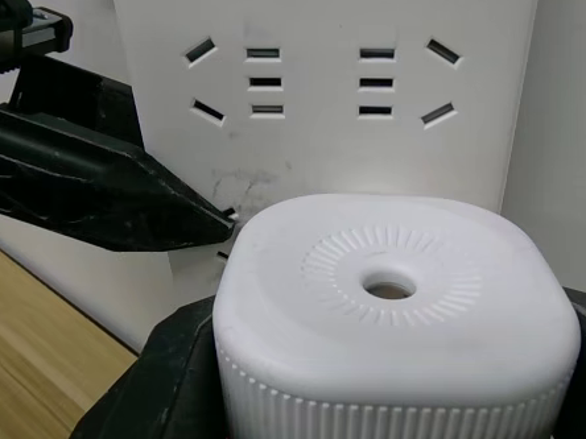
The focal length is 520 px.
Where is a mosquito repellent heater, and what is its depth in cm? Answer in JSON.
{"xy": [391, 331], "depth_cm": 7.2}
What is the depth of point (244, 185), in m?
0.12
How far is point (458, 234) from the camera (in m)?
0.10
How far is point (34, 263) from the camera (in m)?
0.45
